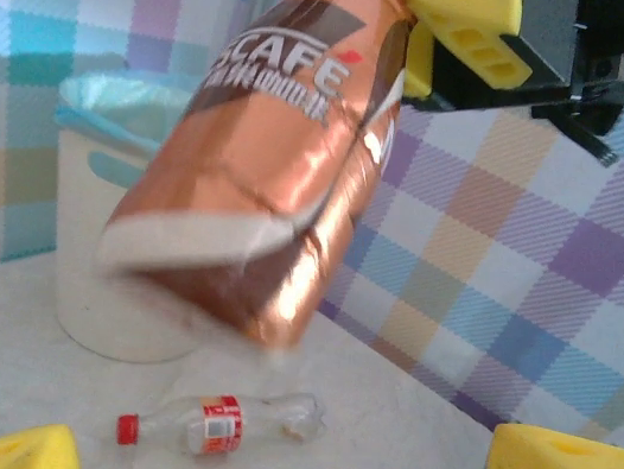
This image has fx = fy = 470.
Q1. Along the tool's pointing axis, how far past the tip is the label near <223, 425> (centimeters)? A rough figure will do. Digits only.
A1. 31

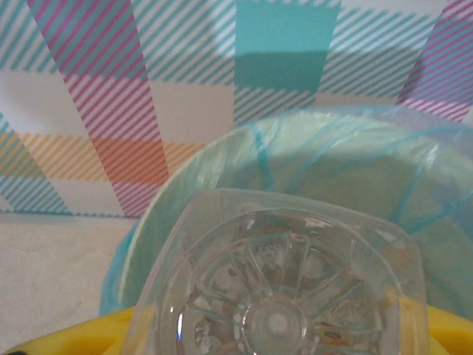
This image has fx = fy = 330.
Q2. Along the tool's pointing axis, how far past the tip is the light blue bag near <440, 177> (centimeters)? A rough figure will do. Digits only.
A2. 17

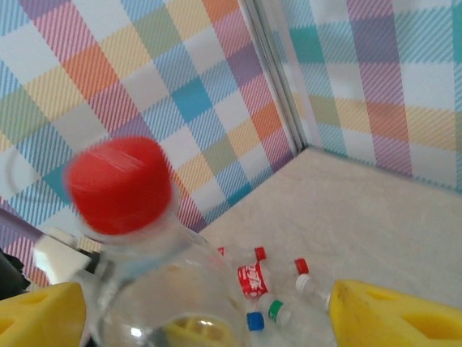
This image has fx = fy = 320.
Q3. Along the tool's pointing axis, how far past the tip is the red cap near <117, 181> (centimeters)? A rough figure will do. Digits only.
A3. 1

